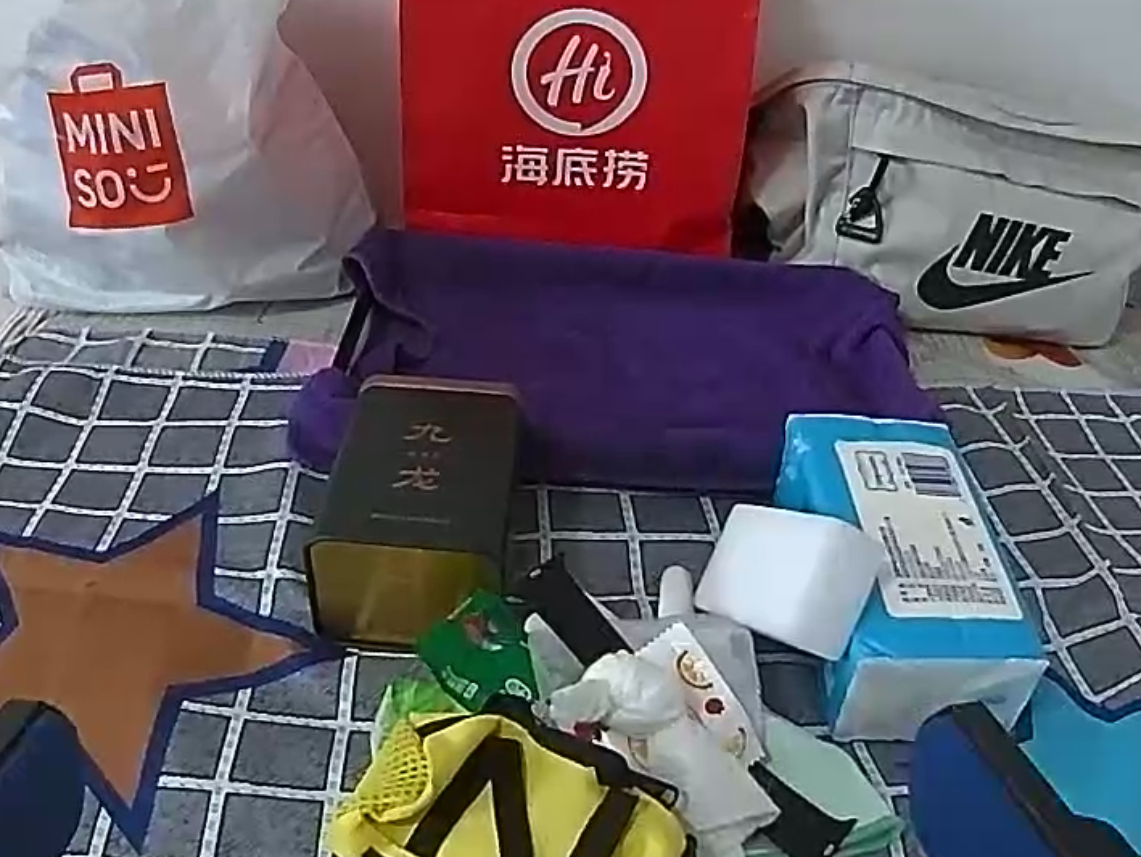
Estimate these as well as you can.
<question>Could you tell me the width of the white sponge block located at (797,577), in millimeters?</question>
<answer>Best guess: 50 millimeters.</answer>
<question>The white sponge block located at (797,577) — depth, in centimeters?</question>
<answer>Roughly 36.5 centimeters.</answer>
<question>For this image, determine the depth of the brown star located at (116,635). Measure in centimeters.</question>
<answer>The camera is 40.4 centimeters from the brown star located at (116,635).</answer>
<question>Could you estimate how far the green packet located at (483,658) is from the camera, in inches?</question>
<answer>That's 14.4 inches.</answer>
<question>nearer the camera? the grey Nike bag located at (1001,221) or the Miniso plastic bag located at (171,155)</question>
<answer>That's the Miniso plastic bag.</answer>
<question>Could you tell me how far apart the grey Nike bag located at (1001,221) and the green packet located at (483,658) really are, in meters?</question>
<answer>Best guess: 0.496 meters.</answer>
